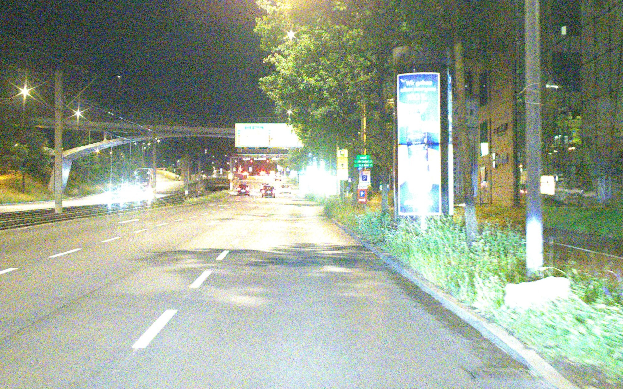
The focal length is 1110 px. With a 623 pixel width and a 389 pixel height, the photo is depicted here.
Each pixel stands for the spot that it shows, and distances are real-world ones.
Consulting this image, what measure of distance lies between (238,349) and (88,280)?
6.97 meters

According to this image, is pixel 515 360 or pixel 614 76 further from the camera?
pixel 614 76

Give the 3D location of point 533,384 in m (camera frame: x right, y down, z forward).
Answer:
(1.71, 1.46, 8.45)

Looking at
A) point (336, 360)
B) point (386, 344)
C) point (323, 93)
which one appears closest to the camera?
point (336, 360)

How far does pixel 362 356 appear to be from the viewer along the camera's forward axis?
979cm

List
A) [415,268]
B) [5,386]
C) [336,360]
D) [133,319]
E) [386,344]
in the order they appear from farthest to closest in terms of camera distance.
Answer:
[415,268] > [133,319] > [386,344] > [336,360] > [5,386]

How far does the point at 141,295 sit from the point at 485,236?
662 centimetres

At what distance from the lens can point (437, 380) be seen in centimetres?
851

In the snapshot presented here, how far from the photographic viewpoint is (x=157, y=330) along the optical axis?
11.2 meters

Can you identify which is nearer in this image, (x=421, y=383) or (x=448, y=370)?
(x=421, y=383)

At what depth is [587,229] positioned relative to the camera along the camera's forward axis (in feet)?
100

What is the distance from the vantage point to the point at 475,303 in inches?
509

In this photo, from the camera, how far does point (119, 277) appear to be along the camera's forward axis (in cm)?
1710

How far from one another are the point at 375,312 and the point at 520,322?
280 centimetres

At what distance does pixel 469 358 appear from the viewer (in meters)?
9.78

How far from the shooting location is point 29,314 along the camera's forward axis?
40.2 feet

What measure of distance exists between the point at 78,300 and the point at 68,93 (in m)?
43.5

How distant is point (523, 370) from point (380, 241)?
61.1 feet

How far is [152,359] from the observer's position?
9.45 meters

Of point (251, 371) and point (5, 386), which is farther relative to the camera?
point (251, 371)

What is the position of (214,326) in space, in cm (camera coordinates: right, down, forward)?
(-99, 143, 1170)

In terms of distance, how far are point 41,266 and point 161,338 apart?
8803 millimetres

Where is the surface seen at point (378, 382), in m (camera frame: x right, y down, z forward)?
(0.53, 1.45, 8.48)
